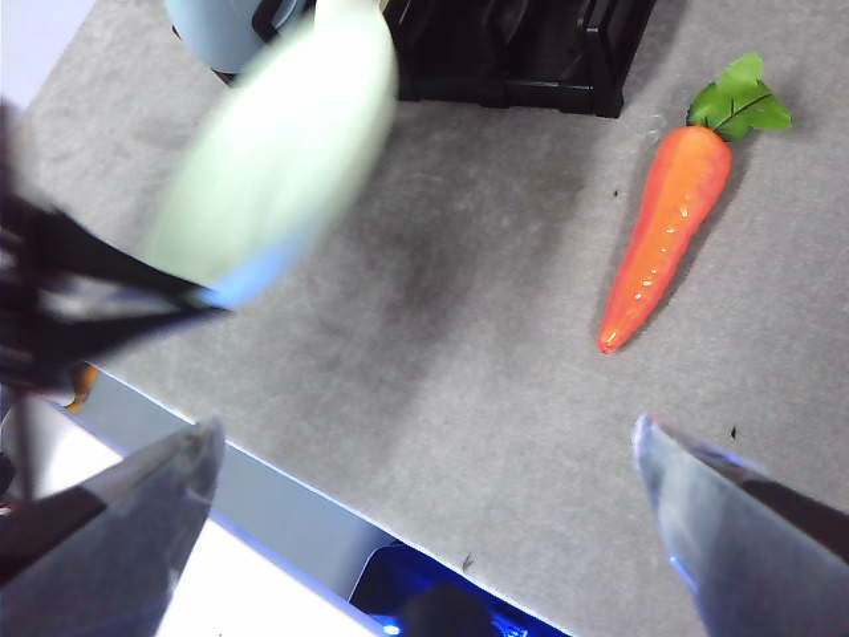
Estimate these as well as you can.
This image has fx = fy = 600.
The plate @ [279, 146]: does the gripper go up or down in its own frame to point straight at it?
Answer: up
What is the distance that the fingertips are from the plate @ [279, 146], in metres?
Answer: around 0.271 metres
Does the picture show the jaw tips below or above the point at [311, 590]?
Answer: above
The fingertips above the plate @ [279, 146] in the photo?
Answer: no
